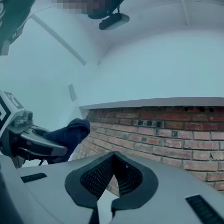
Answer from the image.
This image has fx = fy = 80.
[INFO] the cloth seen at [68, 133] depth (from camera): 14.7 centimetres
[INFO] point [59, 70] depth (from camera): 86.1 centimetres
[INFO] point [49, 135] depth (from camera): 13.8 centimetres
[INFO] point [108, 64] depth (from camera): 106.1 centimetres
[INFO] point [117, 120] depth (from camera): 68.1 centimetres
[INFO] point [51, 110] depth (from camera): 78.3 centimetres
